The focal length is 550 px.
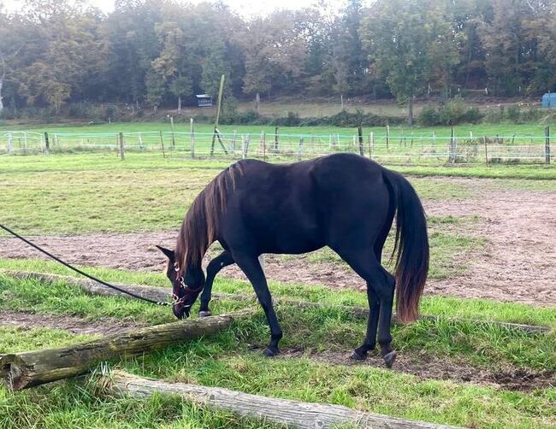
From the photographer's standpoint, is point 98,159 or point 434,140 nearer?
point 98,159

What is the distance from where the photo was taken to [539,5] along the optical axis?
56562 millimetres

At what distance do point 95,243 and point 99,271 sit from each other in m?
2.18

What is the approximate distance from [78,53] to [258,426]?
70.6 meters

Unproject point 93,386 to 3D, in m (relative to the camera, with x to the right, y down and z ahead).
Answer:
(-1.24, 1.16, 3.69)

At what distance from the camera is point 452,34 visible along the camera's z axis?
186 feet

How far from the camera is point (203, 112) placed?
6481 cm

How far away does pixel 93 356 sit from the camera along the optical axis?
3822 millimetres

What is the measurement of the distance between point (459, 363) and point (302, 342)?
132 cm

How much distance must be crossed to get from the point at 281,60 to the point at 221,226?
210ft

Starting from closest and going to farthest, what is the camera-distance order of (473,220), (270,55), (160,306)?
(160,306), (473,220), (270,55)

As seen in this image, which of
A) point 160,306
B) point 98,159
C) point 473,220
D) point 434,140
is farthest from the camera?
point 434,140

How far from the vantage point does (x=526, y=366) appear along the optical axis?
13.6 feet

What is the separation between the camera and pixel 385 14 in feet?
179

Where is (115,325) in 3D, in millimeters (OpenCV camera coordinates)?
(-1610, 1094, 5414)

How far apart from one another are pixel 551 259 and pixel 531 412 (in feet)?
15.1

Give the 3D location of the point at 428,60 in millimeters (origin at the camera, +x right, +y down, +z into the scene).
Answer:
(14749, -15084, 53531)

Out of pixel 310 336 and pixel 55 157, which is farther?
pixel 55 157

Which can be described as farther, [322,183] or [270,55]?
[270,55]

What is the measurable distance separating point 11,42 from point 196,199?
71.4m

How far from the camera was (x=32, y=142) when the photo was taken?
36.0 metres

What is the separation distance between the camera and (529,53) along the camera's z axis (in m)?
57.2

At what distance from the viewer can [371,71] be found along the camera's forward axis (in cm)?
6306
